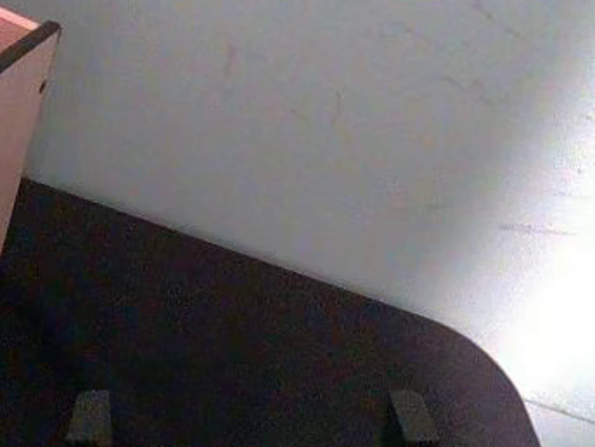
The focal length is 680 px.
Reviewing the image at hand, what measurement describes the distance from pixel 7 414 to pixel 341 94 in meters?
0.22

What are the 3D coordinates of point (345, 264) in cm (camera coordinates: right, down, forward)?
(2.8, 2.5, 42.7)

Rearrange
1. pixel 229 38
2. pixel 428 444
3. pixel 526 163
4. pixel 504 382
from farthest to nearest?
pixel 504 382 > pixel 526 163 > pixel 229 38 > pixel 428 444

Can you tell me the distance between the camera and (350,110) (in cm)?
36.7

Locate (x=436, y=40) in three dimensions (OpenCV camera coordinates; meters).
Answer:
(0.069, -0.092, 0.347)

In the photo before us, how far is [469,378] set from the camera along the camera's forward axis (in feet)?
1.35

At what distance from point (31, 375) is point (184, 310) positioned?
9.0 centimetres

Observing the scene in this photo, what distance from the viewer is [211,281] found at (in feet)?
1.23

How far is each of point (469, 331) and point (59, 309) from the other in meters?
0.27

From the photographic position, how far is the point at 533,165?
0.39 m

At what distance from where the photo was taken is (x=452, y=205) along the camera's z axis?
0.41 meters

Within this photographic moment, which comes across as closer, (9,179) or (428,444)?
(428,444)

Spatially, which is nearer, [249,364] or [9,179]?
[9,179]

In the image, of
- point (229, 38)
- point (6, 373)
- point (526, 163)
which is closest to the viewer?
point (6, 373)

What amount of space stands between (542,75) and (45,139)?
26.8cm

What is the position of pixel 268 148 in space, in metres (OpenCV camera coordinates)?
(-0.016, -0.042, 0.379)

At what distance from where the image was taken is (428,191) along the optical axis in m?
0.40

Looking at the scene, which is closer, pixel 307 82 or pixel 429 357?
pixel 307 82

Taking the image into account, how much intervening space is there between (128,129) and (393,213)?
6.30 inches

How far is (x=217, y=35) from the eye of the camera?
1.115 feet

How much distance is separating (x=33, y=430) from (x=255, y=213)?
187mm

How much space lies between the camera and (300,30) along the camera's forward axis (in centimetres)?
34.0

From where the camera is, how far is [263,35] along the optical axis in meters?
0.34
